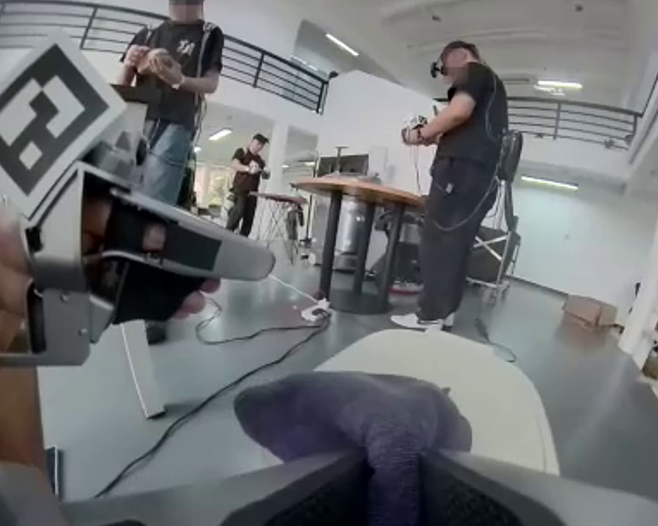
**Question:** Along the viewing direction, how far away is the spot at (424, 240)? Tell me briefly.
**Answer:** Maybe 1.33 m.

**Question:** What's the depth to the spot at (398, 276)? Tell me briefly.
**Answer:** The depth is 2.29 m.

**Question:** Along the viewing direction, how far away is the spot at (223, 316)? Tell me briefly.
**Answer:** Approximately 1.35 m.

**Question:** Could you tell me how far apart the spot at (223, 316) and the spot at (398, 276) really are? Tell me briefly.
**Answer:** It comes to 1.52 m.

